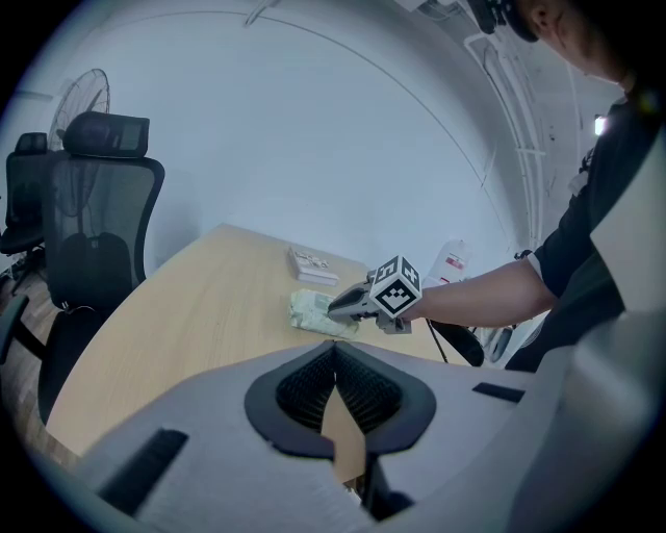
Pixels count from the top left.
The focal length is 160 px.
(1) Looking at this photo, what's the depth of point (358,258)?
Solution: about 46.8 inches
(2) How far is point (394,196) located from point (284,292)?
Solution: about 41.2 inches
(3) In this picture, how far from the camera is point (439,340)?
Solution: about 21.1 inches
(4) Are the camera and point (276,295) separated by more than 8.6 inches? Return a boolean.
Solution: true
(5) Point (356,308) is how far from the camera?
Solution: about 11.9 inches
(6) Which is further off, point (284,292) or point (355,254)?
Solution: point (355,254)
